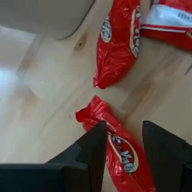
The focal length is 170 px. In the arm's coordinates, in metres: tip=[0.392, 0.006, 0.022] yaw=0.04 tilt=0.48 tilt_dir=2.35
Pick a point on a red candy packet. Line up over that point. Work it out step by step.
Red candy packet: pixel (118, 147)
Going straight down, the gripper lands at: (134, 121)
Error right in the image ≈ -0.009 m
Error up in the image ≈ -0.017 m
Image right, in the arm's axes = (cos(yaw), sin(yaw)) = (cos(0.04), sin(0.04)) = (0.999, 0.040)
Image up, in the arm's axes = (-sin(yaw), cos(yaw)) = (-0.040, 0.999)
Move = error right × image right + error up × image up = -0.009 × (0.999, 0.040) + (-0.017) × (-0.040, 0.999) = (-0.008, -0.017) m
New position = tip + move = (0.392, 0.006) + (-0.008, -0.017) = (0.384, -0.011) m
Length of the move = √((-0.008)² + (-0.017)²) = 0.019 m
Lined up to begin with (within 0.02 m)? 0.019 < 0.02, so yes
